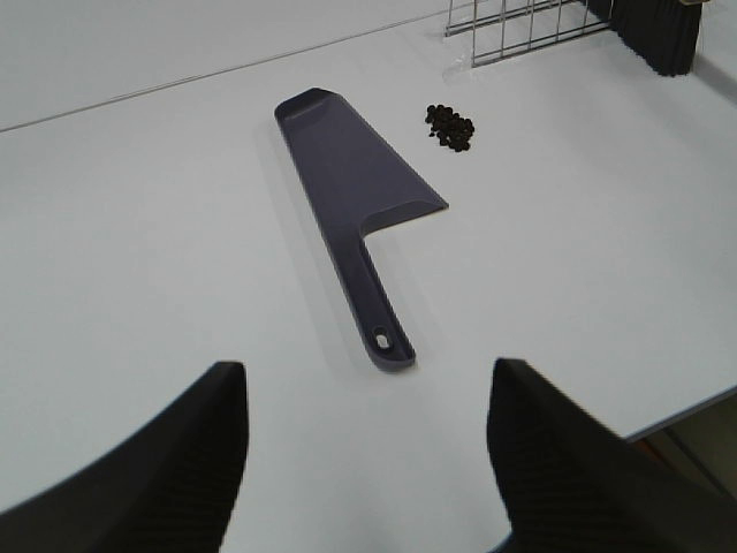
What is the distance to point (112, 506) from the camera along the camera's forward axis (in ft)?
0.226

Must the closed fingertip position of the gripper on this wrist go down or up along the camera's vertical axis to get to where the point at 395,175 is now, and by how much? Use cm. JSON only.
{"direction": "up", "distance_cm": 10.4}

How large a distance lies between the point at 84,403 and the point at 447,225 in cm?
31.7

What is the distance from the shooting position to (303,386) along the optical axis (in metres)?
0.409

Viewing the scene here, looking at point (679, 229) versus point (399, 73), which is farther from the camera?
point (399, 73)

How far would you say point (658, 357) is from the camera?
0.403 metres

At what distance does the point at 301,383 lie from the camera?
1.348ft

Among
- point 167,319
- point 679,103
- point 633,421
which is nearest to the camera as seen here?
point 633,421

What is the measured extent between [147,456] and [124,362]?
389 mm

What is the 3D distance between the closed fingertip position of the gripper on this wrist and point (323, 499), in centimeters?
26.8

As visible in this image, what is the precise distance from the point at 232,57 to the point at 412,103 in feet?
0.824

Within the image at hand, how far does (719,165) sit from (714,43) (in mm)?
216

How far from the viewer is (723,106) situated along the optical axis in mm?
577

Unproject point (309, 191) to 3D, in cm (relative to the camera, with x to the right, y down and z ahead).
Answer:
(-5.4, -5.6, 53.4)

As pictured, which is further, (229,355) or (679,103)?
(679,103)

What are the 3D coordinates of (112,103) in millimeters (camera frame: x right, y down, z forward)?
(-298, -174, 673)

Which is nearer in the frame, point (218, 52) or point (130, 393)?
point (130, 393)

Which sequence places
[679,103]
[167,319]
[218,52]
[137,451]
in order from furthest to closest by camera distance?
[218,52] → [679,103] → [167,319] → [137,451]

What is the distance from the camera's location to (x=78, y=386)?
0.424m

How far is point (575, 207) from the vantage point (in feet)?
1.650

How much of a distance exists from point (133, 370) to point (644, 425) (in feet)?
1.185

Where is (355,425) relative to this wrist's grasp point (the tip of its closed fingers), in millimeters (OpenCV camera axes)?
(-8, 87, 266)

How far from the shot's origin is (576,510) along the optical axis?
7.9 centimetres

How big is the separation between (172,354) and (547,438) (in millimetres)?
391

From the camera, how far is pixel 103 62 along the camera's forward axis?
72.8cm

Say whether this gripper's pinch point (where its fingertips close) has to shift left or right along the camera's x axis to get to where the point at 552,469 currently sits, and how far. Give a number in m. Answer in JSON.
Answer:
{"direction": "right", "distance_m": 0.029}

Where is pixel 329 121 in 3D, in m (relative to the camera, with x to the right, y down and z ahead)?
(-0.039, -0.138, 0.603)
